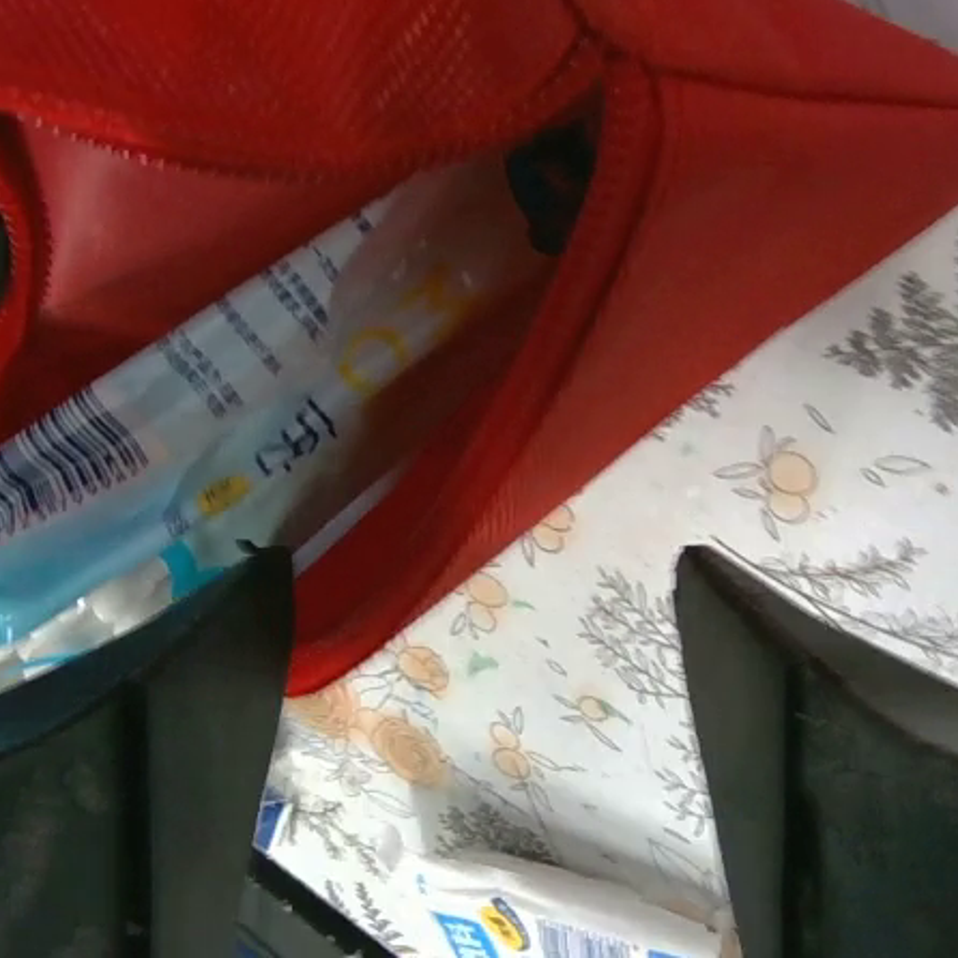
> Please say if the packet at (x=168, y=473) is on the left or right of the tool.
left
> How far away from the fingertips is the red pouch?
approximately 9.3 centimetres
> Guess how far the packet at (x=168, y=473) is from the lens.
approximately 11.6 centimetres
